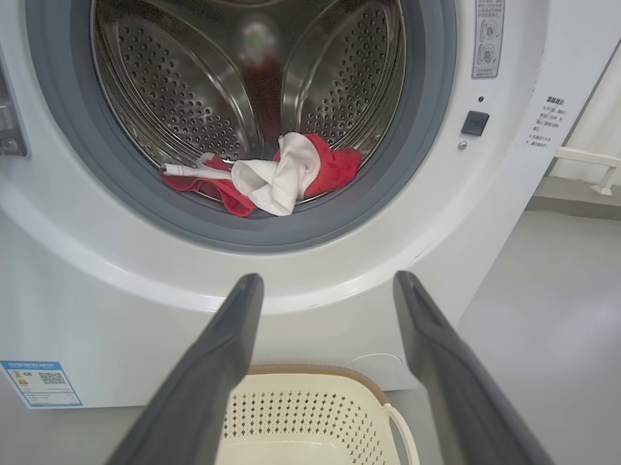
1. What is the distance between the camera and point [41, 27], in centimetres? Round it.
about 22 cm
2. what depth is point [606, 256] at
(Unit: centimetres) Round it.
about 104 cm
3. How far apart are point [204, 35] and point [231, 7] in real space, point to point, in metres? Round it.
about 0.07 m
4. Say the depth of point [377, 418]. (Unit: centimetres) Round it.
about 41 cm
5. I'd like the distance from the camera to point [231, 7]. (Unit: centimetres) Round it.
about 48 cm
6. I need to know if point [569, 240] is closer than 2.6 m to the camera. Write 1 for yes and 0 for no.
1
